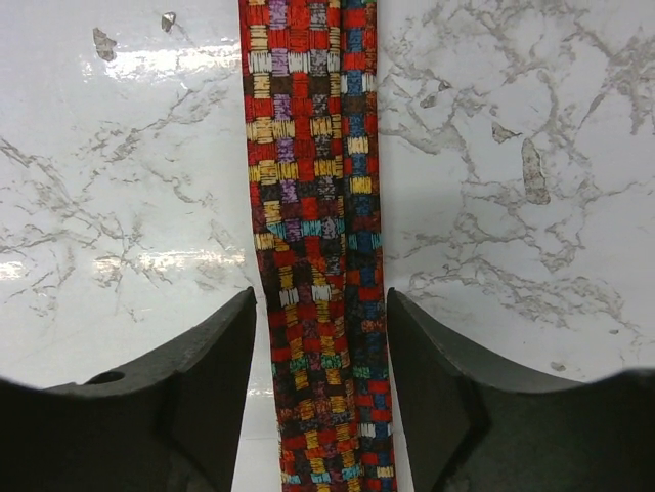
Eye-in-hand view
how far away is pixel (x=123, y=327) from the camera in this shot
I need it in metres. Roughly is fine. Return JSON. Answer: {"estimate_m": 0.17}
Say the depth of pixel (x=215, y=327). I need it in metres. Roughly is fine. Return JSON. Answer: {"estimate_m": 0.11}
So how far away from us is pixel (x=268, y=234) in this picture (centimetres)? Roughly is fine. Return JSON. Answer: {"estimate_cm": 14}
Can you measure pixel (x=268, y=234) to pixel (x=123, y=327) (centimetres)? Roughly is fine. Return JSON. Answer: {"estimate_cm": 8}
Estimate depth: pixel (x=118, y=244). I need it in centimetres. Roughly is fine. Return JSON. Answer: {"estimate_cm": 16}
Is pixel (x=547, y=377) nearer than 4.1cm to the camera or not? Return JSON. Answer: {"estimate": false}
